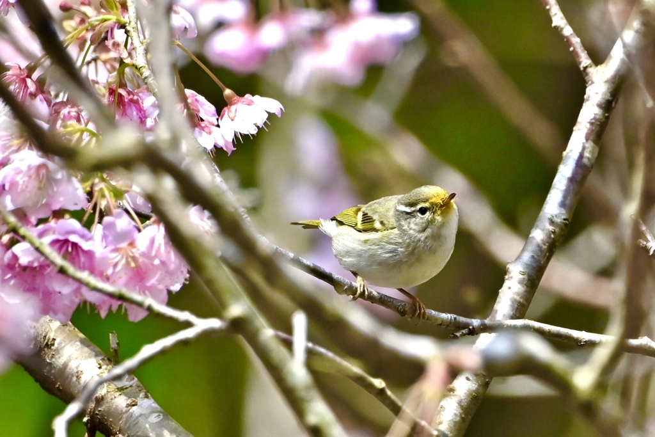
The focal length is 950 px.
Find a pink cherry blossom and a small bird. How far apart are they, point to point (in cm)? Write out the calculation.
Pink cherry blossom: at (137, 262), depth ≈ 35.2 cm
Small bird: at (394, 239), depth ≈ 47.3 cm
Offset across the image ≈ 10.4 cm
Depth offset = 47.3 − 35.2 = 12.1 cm
Straight-line distance = √(offset across the image² + depth offset²) = √(10.4² + 12.1²) = 16.0 cm
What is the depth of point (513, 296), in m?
0.438
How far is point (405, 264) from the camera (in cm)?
46.4
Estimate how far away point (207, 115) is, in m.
0.374
